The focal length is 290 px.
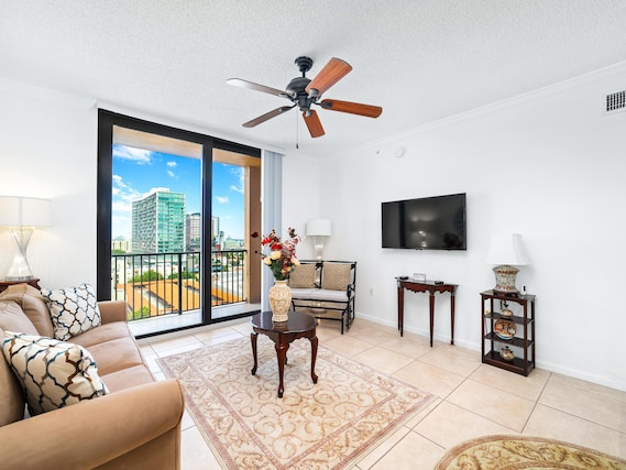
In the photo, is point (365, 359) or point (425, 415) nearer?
point (425, 415)

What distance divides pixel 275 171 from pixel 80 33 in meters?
2.80

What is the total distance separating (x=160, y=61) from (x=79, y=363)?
2317mm

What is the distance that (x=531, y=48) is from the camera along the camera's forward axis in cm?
218

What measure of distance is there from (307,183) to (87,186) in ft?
10.1

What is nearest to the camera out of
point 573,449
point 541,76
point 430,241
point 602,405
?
point 573,449

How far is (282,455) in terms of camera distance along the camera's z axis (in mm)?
1716

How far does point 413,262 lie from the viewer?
12.8 ft

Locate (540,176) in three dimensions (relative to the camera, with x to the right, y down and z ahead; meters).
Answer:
(2.25, -0.57, 2.81)

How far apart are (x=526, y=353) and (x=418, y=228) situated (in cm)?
172

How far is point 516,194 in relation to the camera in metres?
2.97

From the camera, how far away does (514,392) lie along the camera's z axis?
2.37 metres

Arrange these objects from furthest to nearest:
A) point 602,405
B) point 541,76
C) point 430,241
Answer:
point 430,241 > point 541,76 > point 602,405

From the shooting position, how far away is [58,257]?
9.73 ft

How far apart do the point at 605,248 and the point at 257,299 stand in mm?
4839

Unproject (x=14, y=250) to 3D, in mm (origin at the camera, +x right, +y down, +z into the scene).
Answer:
(-2778, 143, 2735)

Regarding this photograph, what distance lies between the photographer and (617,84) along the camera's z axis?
2418mm

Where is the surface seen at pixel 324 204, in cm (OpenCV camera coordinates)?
(20, -56, 521)

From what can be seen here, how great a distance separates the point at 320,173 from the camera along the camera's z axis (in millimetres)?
5287

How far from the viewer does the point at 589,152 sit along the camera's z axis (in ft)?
8.37

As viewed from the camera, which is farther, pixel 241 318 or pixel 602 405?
pixel 241 318

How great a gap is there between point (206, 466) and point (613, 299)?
3.35 metres

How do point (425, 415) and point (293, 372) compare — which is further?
point (293, 372)
